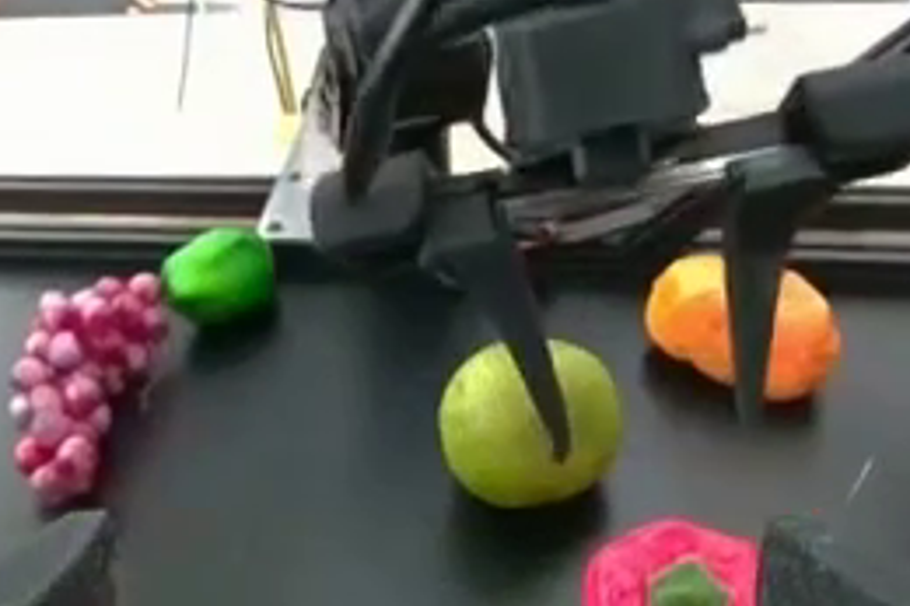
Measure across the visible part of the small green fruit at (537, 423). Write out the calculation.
Actual span: about 7.8 cm
Edges: (439, 430), (620, 418)
Span in pixels = sqrt((620 - 439)^2 + (430 - 418)^2) = 181 px
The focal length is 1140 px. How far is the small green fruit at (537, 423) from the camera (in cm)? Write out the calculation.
Distance from the camera = focal length * actual span / span in pixels = 1140 * 7.8 / 181 = 49.1 cm
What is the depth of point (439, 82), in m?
0.561
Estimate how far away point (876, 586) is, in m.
0.088
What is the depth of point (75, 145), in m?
2.344
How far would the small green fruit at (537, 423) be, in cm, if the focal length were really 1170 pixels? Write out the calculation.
Distance from the camera = focal length * actual span / span in pixels = 1170 * 7.8 / 181 = 50.4 cm
